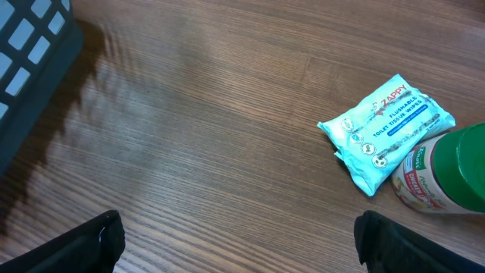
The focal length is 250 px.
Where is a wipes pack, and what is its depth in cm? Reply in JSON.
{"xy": [398, 117], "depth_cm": 24.2}
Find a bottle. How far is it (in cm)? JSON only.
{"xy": [438, 177], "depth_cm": 19.0}
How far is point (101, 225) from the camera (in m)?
0.082
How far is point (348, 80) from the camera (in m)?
0.293
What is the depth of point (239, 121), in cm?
27.5
